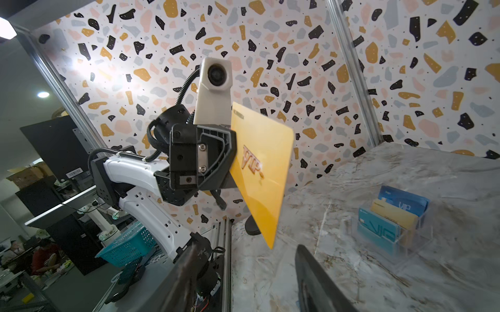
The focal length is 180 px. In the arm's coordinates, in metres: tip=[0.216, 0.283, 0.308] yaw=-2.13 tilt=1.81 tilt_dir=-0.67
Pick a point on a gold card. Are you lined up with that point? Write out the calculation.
Gold card: pixel (264, 138)
Going straight down, the gripper lands: below the image
Offset right in the image ~ 0.032 m
Offset up in the image ~ 0.006 m
Image right, in the arm's axes = (cos(yaw), sin(yaw)) = (cos(-2.13), sin(-2.13)) = (-0.531, -0.848)
Image up, in the arm's axes = (-sin(yaw), cos(yaw)) = (0.848, -0.531)
Move = offset right * image right + offset up * image up = 0.032 * (-0.531, -0.848) + 0.006 * (0.848, -0.531) = (-0.012, -0.030) m
Target = tip + move = (0.216, 0.283) + (-0.012, -0.030) = (0.204, 0.253) m
Length of the move = sqrt((-0.012)**2 + (-0.030)**2) = 0.032 m
Lined up (within 0.02 m)? 0.032 >= 0.02, so no
